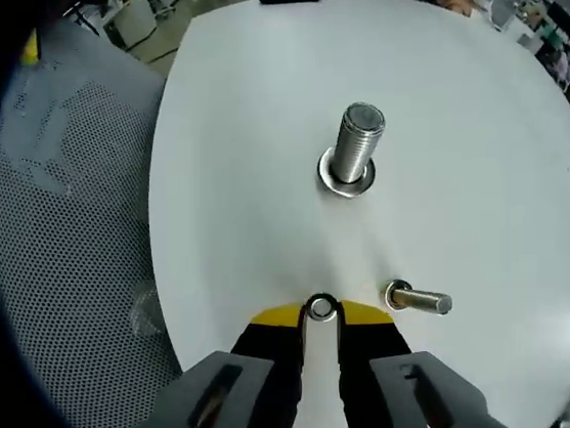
* **the white table seen at (255,105) depth value:** 177mm.
* **sensor-to-small metal washer seen at (321,308) distance:** 127mm.
* **proximity winner pixel (255,112) vs the thick threaded stud seen at (355,146):** The thick threaded stud seen at (355,146).
* **the smaller bolt seen at (419,298) depth:** 87mm.
